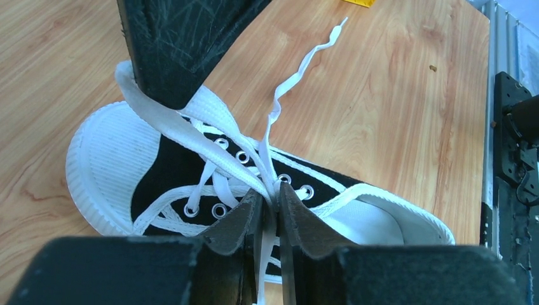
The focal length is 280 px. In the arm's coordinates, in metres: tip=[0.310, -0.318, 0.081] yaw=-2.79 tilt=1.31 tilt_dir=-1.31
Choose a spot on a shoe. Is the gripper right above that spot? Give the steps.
Shoe: at (152, 189)
Going straight down, the gripper lands at: (242, 212)
Gap right in the picture ≈ -0.063 m
Gap up in the picture ≈ 0.001 m
Picture right, in the arm's axes = (cos(yaw), sin(yaw)) = (cos(-2.79), sin(-2.79)) = (-0.939, -0.344)
Picture up, in the arm's axes = (-sin(yaw), cos(yaw)) = (0.344, -0.939)
Move = gap right × picture right + gap up × picture up = -0.063 × (-0.939, -0.344) + 0.001 × (0.344, -0.939) = (0.060, 0.021) m
Target = tip + move = (0.310, -0.318) + (0.060, 0.021) = (0.370, -0.297) m
Length of the move = √(0.060² + 0.021²) = 0.064 m
Lined up (within 0.02 m)? 0.064 ≥ 0.02, so no
